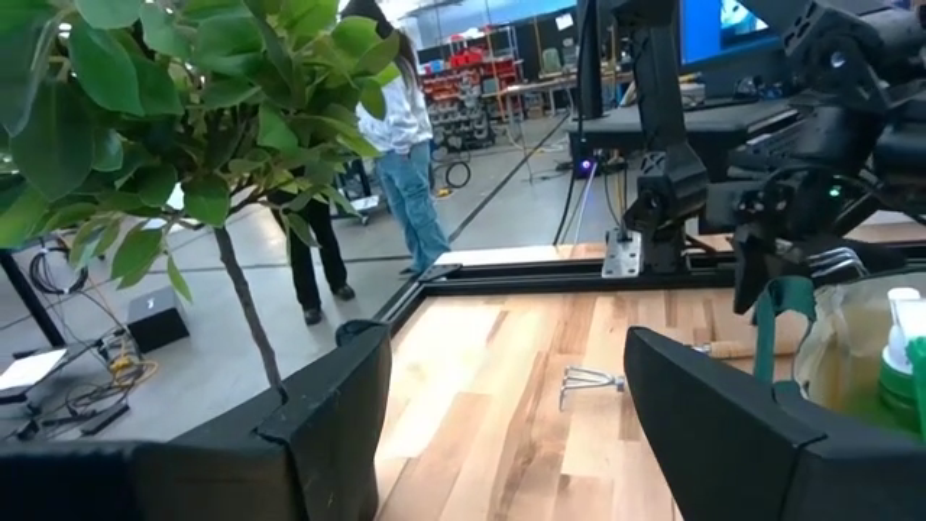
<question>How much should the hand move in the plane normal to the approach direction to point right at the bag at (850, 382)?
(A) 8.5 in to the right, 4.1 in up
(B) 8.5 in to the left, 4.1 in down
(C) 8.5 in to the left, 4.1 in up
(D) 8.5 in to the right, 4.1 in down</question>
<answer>D</answer>
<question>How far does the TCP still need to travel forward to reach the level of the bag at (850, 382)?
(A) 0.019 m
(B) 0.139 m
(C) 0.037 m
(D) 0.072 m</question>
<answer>B</answer>
